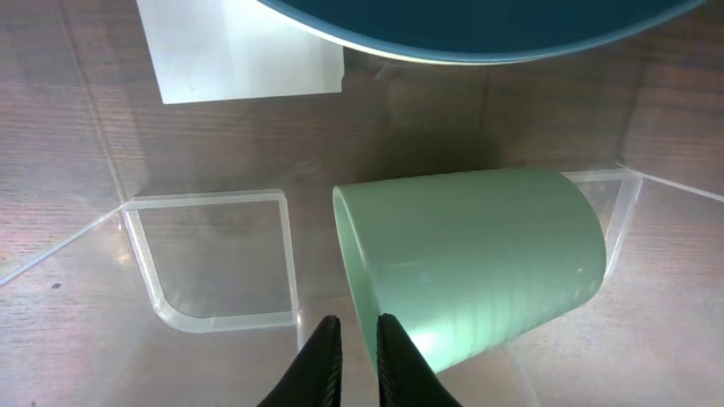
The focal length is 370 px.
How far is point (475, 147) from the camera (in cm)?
17.1
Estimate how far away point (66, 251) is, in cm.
17.3
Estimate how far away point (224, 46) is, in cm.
14.0
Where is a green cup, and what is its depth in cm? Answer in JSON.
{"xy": [473, 248], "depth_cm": 12.0}
